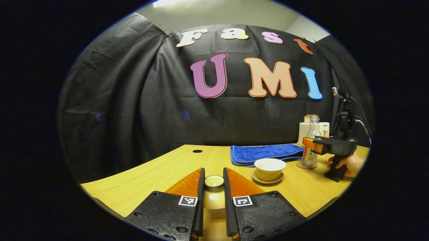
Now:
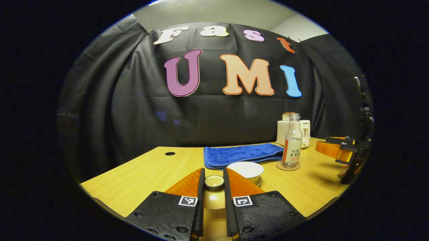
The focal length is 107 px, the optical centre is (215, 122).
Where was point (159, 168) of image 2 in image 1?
[189, 164]
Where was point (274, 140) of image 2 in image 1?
[296, 140]
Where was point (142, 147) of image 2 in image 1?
[168, 144]
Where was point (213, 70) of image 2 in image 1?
[238, 73]
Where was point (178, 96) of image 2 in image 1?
[206, 97]
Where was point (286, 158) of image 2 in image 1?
[305, 157]
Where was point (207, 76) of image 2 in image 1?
[233, 78]
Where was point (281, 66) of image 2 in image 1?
[301, 68]
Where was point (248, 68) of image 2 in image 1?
[271, 71]
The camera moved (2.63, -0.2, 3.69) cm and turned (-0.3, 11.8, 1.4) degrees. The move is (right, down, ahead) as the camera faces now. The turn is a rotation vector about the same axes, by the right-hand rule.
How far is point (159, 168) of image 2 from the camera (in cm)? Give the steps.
In image 1: (189, 164)
Lens distortion: too large to triangulate
Depth by eye ≈ 30.6 cm
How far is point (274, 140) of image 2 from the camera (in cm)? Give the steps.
In image 1: (296, 140)
Lens distortion: too large to triangulate
Depth by eye ≈ 63.2 cm
